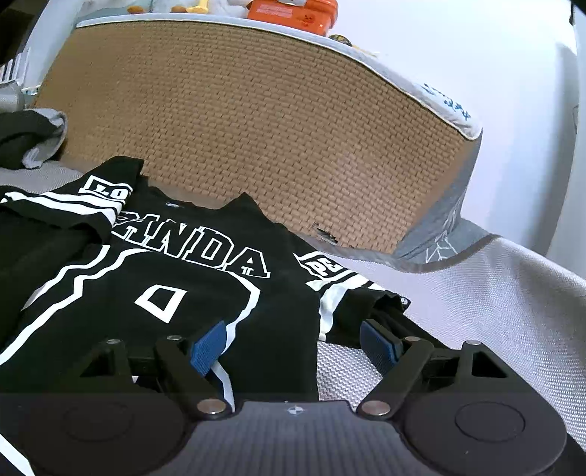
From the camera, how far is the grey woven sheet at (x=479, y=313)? Roughly 324 mm
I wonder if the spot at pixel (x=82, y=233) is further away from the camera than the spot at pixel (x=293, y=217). No
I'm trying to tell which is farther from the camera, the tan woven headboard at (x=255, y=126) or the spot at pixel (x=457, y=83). The spot at pixel (x=457, y=83)
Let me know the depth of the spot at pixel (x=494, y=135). Roughly 630 mm
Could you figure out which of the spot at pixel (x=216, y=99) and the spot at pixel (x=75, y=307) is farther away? The spot at pixel (x=216, y=99)
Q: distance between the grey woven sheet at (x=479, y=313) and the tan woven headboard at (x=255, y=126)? Roughly 468 mm
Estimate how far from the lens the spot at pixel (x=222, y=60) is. Roughly 435 mm
